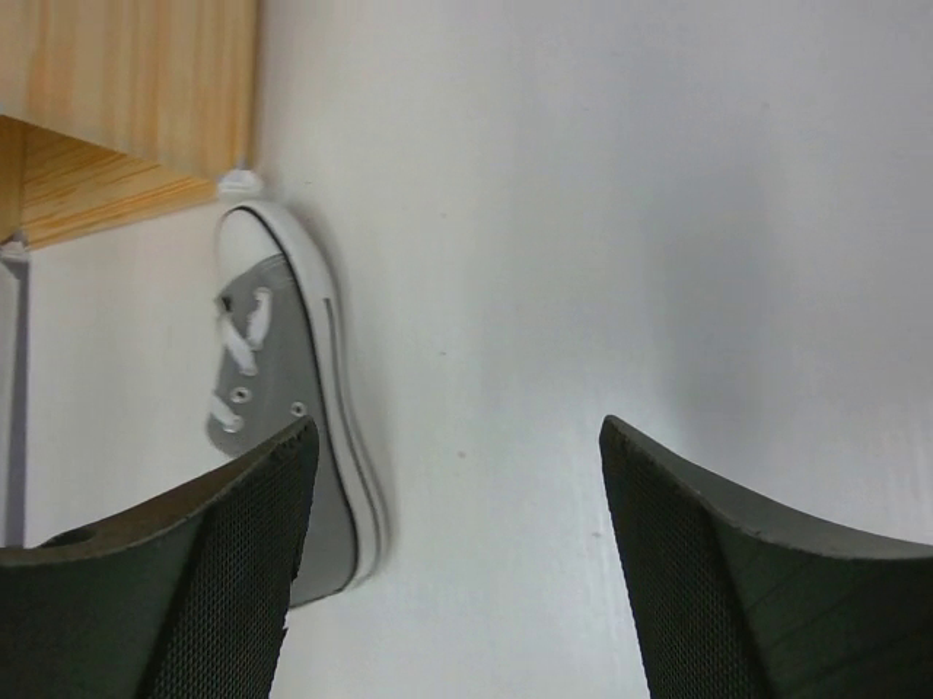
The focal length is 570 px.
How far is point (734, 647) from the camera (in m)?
0.075
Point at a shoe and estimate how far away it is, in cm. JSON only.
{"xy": [280, 374], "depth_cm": 31.9}
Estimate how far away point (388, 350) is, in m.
0.345
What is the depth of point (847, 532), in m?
0.075
